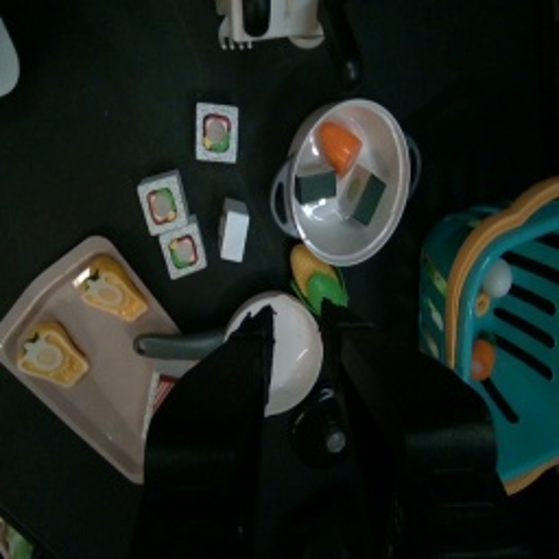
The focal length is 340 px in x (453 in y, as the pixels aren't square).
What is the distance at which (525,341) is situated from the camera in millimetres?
427

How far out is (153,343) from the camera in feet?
1.161

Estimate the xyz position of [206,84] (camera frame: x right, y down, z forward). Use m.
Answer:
(-0.069, -0.133, 0.313)

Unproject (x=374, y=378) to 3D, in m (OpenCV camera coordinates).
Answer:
(0.024, 0.019, 0.087)

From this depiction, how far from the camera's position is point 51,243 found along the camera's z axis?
1.080ft

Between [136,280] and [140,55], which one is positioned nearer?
[140,55]

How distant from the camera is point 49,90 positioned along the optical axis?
28.9 cm

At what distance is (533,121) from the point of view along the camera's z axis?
1.318ft

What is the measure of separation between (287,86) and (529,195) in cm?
22.8

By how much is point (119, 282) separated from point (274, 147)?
18.2 cm

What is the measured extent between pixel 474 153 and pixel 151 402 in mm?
430

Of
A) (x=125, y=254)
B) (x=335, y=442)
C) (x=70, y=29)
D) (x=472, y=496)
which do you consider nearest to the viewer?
(x=472, y=496)

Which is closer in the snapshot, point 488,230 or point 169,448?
point 169,448

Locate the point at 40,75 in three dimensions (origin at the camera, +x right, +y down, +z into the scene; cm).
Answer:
(-20.2, -12.7, 28.5)

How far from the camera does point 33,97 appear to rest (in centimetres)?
28.9

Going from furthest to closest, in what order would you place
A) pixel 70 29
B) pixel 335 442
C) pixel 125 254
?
pixel 335 442
pixel 125 254
pixel 70 29

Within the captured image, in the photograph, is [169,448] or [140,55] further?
[140,55]

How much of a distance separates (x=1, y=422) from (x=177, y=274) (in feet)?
0.786

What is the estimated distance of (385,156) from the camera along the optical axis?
0.340 m

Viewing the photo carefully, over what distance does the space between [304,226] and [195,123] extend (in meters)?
0.127

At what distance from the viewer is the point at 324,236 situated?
35.5 centimetres

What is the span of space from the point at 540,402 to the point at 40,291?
1.856ft

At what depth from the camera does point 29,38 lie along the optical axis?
0.906ft
